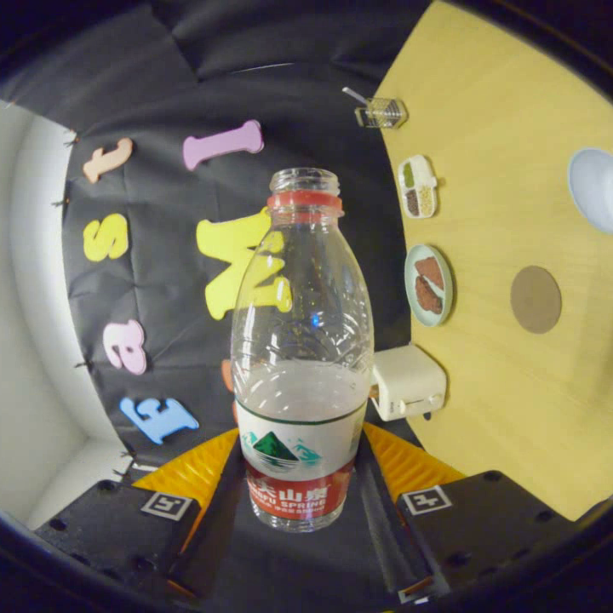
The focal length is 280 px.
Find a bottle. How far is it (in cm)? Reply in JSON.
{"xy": [300, 326], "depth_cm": 9.8}
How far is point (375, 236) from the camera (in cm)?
75.8
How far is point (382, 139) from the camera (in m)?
0.691
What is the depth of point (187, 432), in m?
1.016
